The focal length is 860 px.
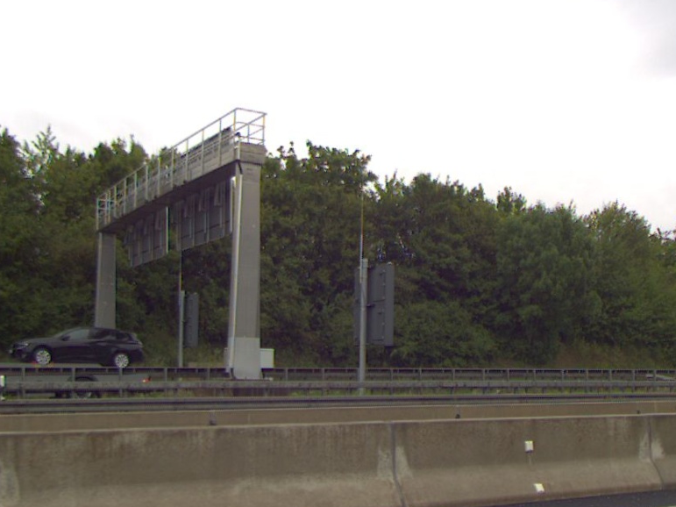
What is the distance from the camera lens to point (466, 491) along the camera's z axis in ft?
26.6

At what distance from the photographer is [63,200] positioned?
163 feet

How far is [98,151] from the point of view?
49.5 metres

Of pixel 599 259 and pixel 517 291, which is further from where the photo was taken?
pixel 599 259

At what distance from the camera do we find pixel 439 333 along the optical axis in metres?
53.3

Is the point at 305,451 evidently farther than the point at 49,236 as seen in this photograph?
No

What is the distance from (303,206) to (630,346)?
2776cm

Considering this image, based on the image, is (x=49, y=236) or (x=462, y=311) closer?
(x=49, y=236)

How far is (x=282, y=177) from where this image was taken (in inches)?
2055

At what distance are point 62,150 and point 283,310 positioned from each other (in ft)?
45.9

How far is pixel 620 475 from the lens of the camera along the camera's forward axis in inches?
363

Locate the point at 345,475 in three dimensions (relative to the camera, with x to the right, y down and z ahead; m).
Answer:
(0.06, 1.93, 7.64)

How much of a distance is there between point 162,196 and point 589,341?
3860 cm

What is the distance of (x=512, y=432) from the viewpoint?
8.74 meters

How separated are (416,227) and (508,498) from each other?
157 ft

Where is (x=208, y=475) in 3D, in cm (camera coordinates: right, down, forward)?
(-107, 176, 701)

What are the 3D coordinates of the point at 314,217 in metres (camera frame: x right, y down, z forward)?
(-1.42, -1.95, 52.07)

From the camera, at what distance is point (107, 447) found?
6.64 metres

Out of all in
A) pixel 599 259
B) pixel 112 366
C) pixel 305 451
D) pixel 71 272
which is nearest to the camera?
pixel 305 451

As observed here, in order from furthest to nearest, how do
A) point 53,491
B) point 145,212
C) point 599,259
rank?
point 599,259 → point 145,212 → point 53,491

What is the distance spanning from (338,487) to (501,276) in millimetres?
51386

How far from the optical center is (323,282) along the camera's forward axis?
51696mm

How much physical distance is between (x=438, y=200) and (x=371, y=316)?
96.9 ft
